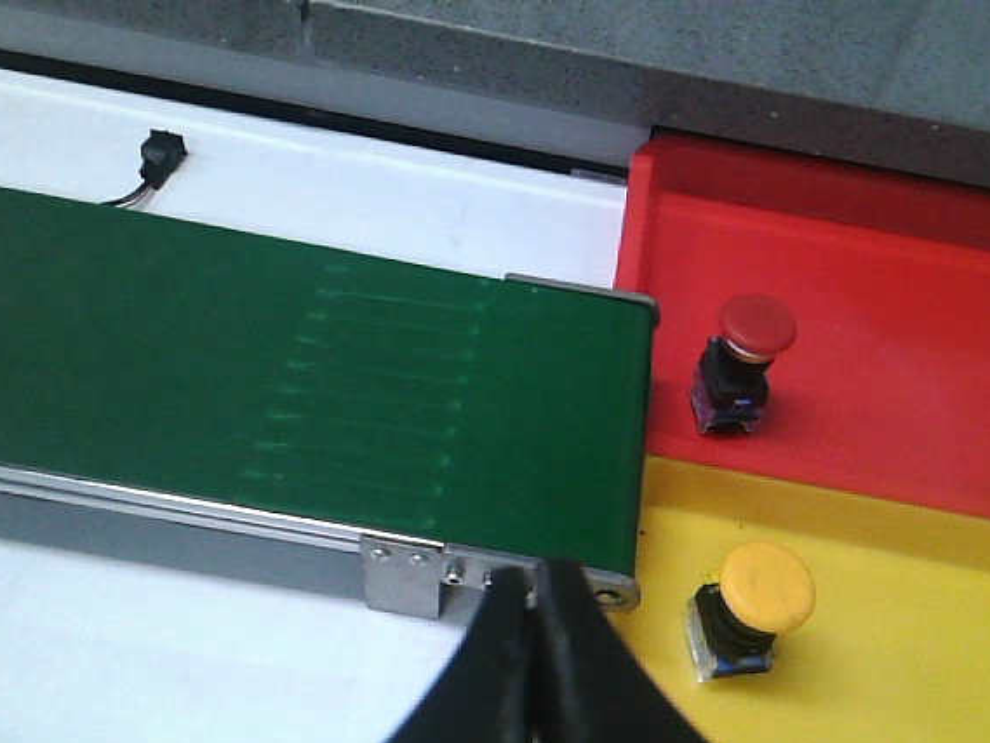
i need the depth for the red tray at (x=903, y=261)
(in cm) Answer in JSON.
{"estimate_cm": 56.3}
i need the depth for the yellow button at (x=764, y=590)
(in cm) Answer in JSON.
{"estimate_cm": 33.5}
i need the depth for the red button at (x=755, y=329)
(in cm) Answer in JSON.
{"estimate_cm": 41.0}
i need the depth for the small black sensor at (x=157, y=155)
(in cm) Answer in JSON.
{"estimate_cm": 54.1}
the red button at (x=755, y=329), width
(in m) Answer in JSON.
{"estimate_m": 0.037}
